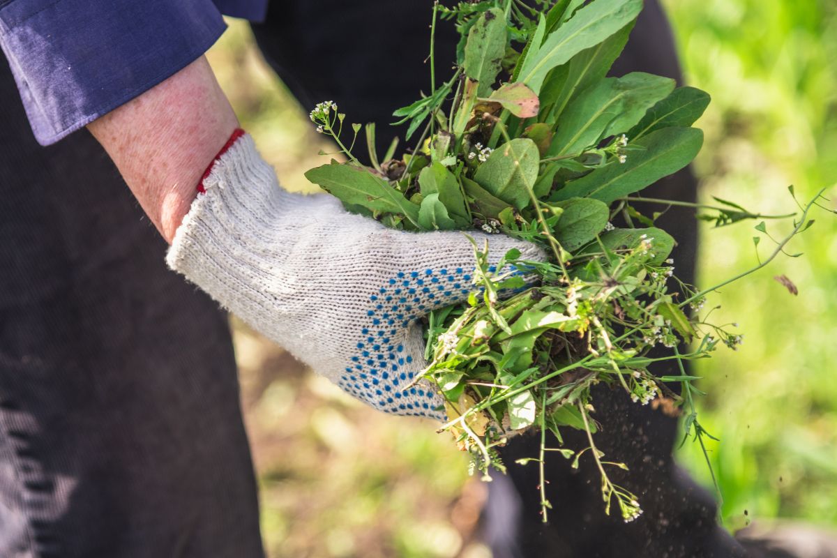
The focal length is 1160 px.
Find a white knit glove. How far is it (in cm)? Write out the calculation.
Location: (327, 279)
Endpoints: (190, 212), (421, 332)
Span in the image = √((421 - 190)² + (332 - 212)²) = 260 px
Actual span ≈ 14.3 cm
Depth = focal length × actual span / span in the image = 1160 × 14.3 / 260 = 63.8 cm
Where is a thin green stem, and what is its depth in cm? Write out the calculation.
Location: (698, 206)
Endpoints: (621, 197), (795, 214)
Span in the image = √((795 - 621)² + (214 - 197)²) = 175 px
Actual span ≈ 9.1 cm
Depth = focal length × actual span / span in the image = 1160 × 9.1 / 175 = 60.3 cm
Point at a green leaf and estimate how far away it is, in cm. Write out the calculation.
Location: (639, 167)
Endpoints: (555, 198), (702, 134)
Span in the image = √((702 - 555)² + (198 - 134)²) = 160 px
Actual span ≈ 8.3 cm
Depth = focal length × actual span / span in the image = 1160 × 8.3 / 160 = 60.2 cm
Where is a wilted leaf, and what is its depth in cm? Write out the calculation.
Location: (361, 189)
Endpoints: (311, 169), (418, 213)
Span in the image = √((418 - 311)² + (213 - 169)²) = 116 px
Actual span ≈ 6.1 cm
Depth = focal length × actual span / span in the image = 1160 × 6.1 / 116 = 61.0 cm
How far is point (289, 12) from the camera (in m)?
0.767
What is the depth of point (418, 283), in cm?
60.6
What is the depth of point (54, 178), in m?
0.754
